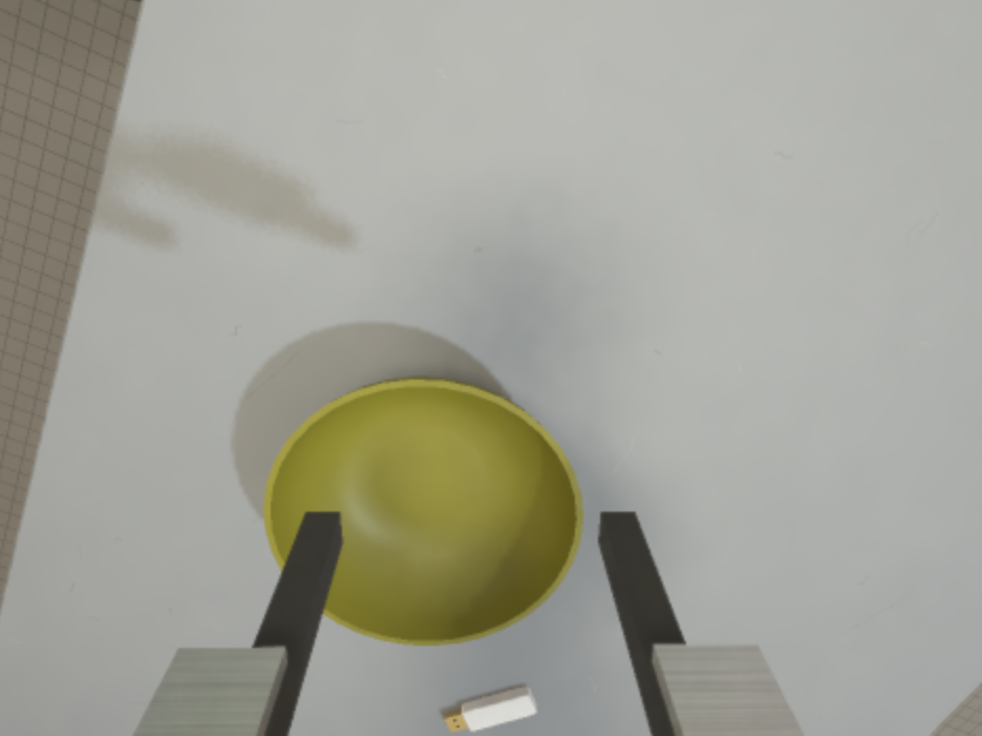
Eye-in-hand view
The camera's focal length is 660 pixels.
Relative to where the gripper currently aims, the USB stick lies 0 inches right and 9 inches down.
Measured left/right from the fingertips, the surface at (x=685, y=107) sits 3 inches right.
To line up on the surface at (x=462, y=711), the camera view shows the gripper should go down.
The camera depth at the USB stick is 15 inches.
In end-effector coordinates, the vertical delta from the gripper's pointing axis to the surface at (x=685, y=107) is 4 inches up.
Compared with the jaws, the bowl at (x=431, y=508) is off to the left.
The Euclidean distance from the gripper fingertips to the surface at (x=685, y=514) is 8 inches.
